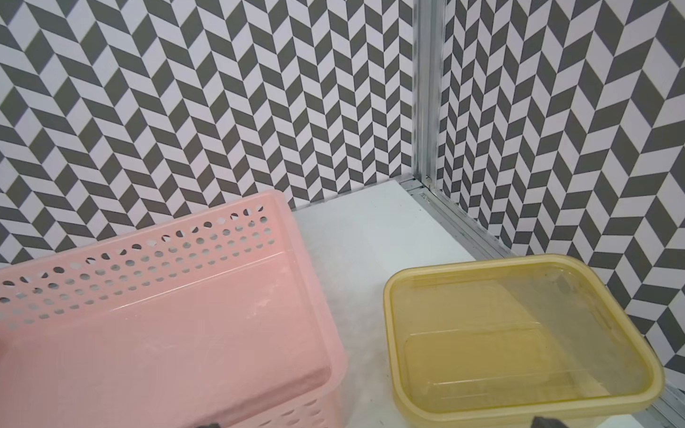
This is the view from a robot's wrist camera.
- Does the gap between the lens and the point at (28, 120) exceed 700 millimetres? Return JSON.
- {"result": false}
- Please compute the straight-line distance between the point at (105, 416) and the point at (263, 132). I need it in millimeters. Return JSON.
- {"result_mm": 352}
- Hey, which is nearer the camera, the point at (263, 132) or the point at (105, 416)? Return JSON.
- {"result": "point at (105, 416)"}
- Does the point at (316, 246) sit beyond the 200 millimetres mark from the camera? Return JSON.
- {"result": true}
